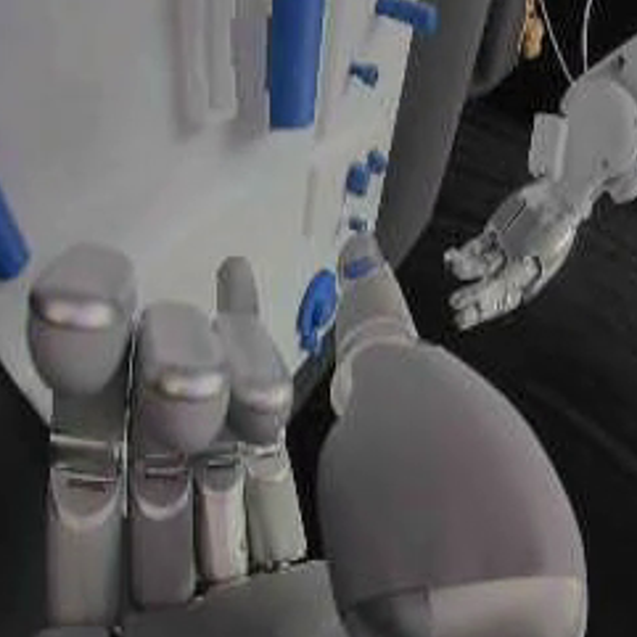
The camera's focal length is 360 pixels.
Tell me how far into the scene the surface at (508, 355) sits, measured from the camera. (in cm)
100.4

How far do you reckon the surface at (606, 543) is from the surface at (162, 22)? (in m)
1.119

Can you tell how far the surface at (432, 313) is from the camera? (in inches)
42.1

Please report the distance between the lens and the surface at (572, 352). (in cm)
103.9

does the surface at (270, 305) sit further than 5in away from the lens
Yes.

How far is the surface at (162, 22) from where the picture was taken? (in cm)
11.9

